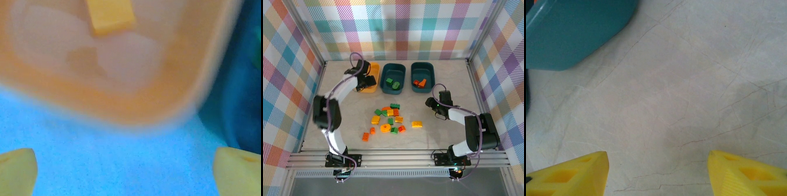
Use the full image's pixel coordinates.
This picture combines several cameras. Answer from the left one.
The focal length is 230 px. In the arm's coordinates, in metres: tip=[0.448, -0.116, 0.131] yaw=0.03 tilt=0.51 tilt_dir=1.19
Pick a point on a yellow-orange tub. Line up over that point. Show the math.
Yellow-orange tub: pixel (56, 102)
Spot straight below the gripper: (96, 115)
Gap right in the image ≈ -0.032 m
Gap up in the image ≈ 0.016 m
Image right, in the arm's axes = (cos(yaw), sin(yaw)) = (cos(0.03), sin(0.03)) = (1.000, 0.030)
Image up, in the arm's axes = (-sin(yaw), cos(yaw)) = (-0.030, 1.000)
Move = gap right × image right + gap up × image up = -0.032 × (1.000, 0.030) + 0.016 × (-0.030, 1.000) = (-0.032, 0.015) m
New position = tip + move = (0.448, -0.116) + (-0.032, 0.015) = (0.416, -0.101) m
Length of the move = √((-0.032)² + 0.015²) = 0.035 m
Lined up before moving (within 0.02 m)? 0.035 ≥ 0.02, so no
